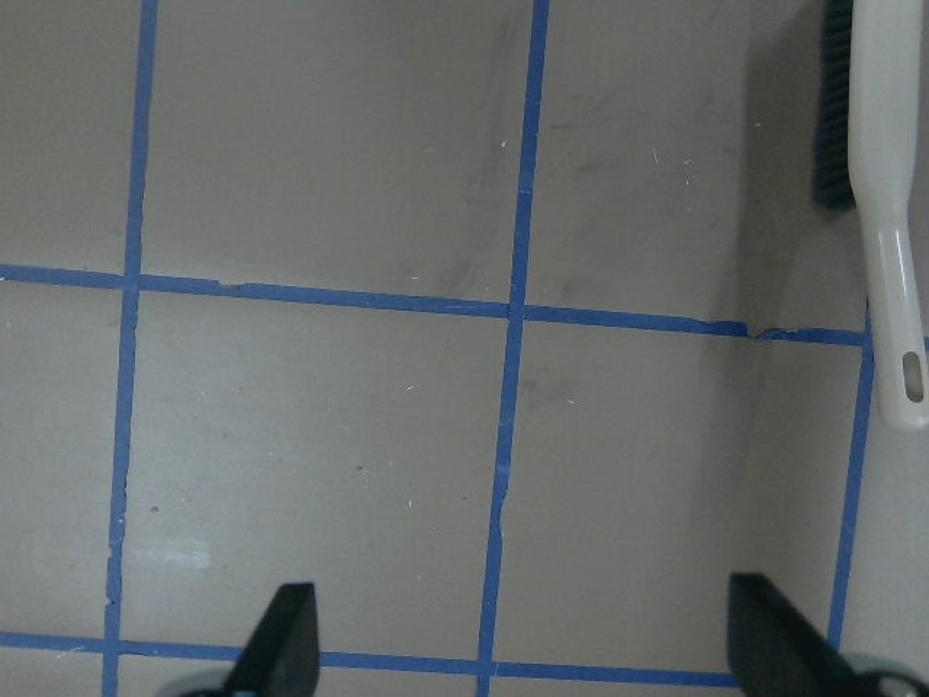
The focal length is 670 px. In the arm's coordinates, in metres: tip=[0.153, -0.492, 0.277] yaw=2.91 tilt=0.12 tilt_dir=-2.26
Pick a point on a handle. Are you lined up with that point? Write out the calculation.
Handle: pixel (886, 28)
Spot straight below the gripper: (467, 442)
Offset right in the picture ≈ 0.239 m
Offset up in the picture ≈ 0.236 m
Picture right, in the arm's axes = (cos(yaw), sin(yaw)) = (cos(2.91), sin(2.91)) = (-0.973, 0.230)
Picture up, in the arm's axes = (-sin(yaw), cos(yaw)) = (-0.230, -0.973)
Move = offset right × picture right + offset up × picture up = 0.239 × (-0.973, 0.230) + 0.236 × (-0.230, -0.973) = (-0.287, -0.175) m
Target = tip + move = (0.153, -0.492) + (-0.287, -0.175) = (-0.134, -0.667) m
Distance to move = √((-0.287)² + (-0.175)²) = 0.336 m
Lined up (within 0.02 m)? 0.336 ≥ 0.02, so no
